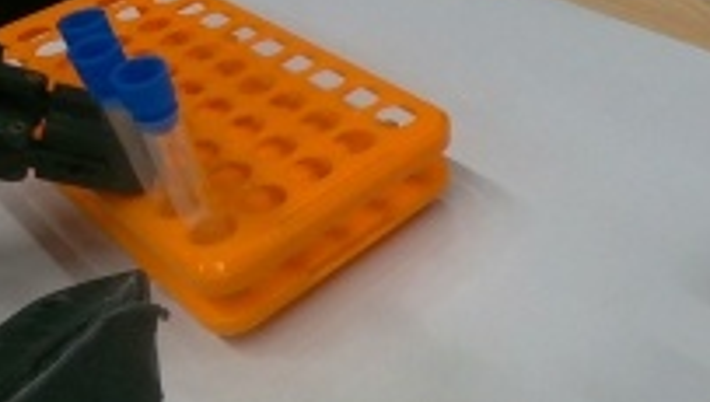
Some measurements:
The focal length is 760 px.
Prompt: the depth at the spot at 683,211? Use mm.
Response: It's roughly 317mm from the lens.

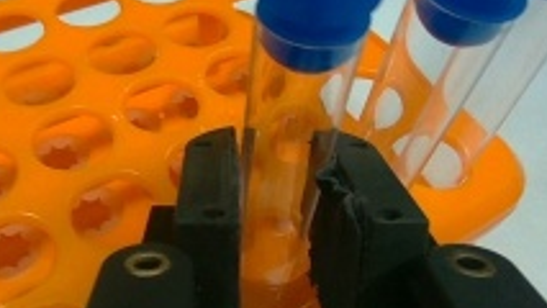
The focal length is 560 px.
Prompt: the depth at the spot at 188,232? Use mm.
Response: It's roughly 73mm from the lens.

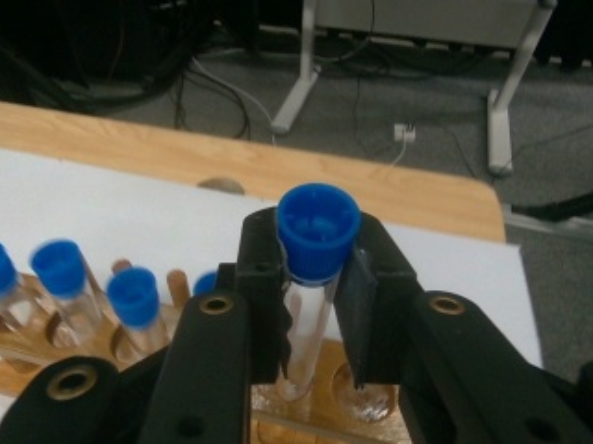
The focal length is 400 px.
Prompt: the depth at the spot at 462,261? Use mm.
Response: It's roughly 301mm from the lens.

